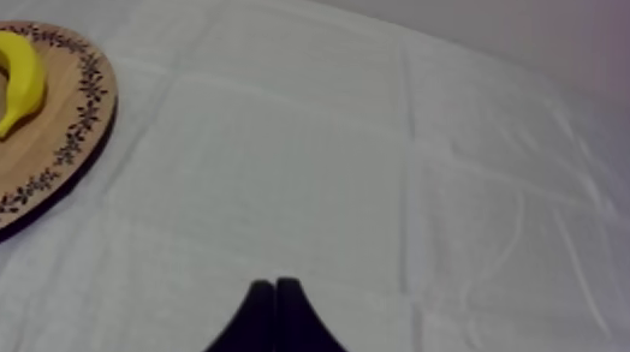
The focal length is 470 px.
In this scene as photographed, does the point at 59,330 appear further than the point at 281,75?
No

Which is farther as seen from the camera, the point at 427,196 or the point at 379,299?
the point at 427,196

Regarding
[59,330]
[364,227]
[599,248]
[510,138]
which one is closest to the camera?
[59,330]

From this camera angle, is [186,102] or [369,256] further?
[186,102]

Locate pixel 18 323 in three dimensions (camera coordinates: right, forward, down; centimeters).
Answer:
(-17.2, 22.2, 8.6)

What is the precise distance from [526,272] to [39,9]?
575 millimetres

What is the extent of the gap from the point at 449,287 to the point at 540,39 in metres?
0.466

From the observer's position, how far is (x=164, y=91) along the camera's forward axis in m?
0.397

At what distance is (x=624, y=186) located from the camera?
20.41 inches

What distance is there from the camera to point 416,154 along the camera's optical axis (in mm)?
431

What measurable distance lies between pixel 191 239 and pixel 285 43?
281 millimetres

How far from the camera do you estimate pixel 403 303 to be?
31.9cm

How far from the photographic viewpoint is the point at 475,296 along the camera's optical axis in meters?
0.339

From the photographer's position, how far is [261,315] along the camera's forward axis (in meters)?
0.091

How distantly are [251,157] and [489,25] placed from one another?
435mm

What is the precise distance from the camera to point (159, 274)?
0.912ft

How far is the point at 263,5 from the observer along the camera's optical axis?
555 mm

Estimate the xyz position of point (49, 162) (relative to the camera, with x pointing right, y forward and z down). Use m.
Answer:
(-0.189, 0.295, -0.010)

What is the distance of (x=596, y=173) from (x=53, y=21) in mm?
667

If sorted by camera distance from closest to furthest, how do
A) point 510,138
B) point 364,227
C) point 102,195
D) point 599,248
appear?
point 102,195
point 364,227
point 599,248
point 510,138

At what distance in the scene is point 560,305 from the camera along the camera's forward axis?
356 mm

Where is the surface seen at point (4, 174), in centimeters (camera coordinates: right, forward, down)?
(-22.1, 28.0, -0.2)

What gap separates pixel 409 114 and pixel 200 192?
0.243 m
